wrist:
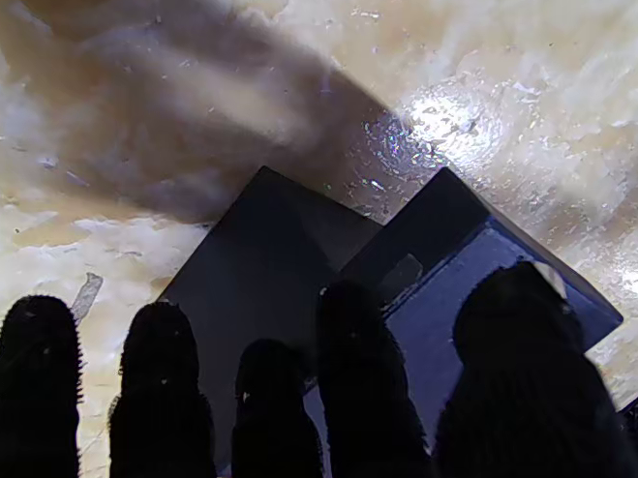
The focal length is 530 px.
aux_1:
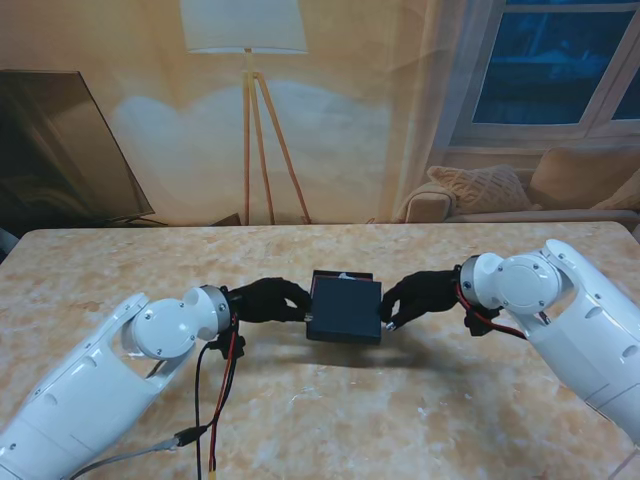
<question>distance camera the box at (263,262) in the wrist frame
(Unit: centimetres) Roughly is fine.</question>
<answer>19 centimetres.</answer>
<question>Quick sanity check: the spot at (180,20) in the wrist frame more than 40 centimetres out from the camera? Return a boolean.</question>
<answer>False</answer>
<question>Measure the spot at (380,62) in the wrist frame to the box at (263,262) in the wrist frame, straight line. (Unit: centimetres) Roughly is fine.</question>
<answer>11 centimetres.</answer>
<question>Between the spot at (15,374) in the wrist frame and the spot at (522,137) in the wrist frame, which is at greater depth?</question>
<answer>The spot at (522,137) in the wrist frame.</answer>
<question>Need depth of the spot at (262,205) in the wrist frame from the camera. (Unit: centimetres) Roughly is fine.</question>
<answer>24 centimetres.</answer>
